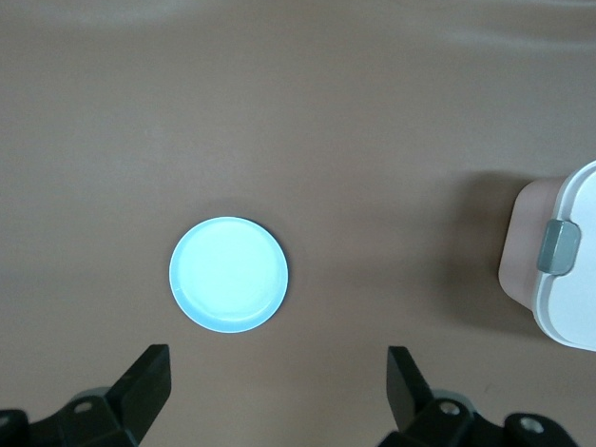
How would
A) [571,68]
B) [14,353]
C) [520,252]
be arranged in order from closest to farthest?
[520,252] < [571,68] < [14,353]

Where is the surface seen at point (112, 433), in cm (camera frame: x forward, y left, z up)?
(8.8, 4.5, -5.1)

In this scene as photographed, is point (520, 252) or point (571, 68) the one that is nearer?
point (520, 252)

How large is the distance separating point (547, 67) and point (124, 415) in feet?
2.27

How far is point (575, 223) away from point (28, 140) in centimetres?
77.6

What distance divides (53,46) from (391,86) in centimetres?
51.8

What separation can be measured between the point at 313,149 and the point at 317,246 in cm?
15.3

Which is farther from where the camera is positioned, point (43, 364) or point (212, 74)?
point (43, 364)

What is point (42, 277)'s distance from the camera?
0.60m

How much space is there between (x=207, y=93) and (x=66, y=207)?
0.29 m

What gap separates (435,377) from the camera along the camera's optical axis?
0.61 meters

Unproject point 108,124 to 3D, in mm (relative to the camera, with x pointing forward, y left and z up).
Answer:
(573, 294, 155)

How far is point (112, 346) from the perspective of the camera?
0.61 m

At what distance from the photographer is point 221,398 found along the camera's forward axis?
0.62 meters

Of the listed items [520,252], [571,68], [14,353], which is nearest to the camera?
[520,252]

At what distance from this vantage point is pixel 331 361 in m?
0.61

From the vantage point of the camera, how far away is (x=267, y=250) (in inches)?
23.08

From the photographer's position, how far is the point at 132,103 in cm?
57.0

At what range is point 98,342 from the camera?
1.999 ft

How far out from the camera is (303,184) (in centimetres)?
58.1

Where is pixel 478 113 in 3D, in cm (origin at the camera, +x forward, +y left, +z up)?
(56.8, -28.1, 17.1)

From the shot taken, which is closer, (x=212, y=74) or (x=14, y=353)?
(x=212, y=74)

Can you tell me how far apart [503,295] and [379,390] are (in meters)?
0.26
